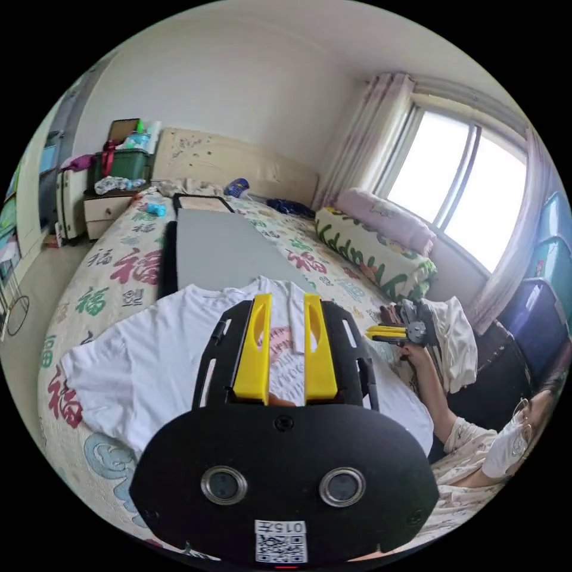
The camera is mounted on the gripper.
**How far is the spot at (363, 224) from me, looking through this camera?**
Roughly 7 ft.

**Depth reading at the spot at (211, 252)?**
4 ft.

**Determine whether the spot at (337, 238) or the spot at (351, 161) is closer to the camera.**
The spot at (337, 238) is the nearer one.

**i need the depth for the spot at (159, 260)**
It's 3 ft away.

**nearer the camera? the spot at (325, 282) or the spot at (353, 248)**
The spot at (325, 282) is nearer.

**Give me the direct distance from the spot at (159, 260) to the spot at (337, 238).**
I'd say 7 ft.

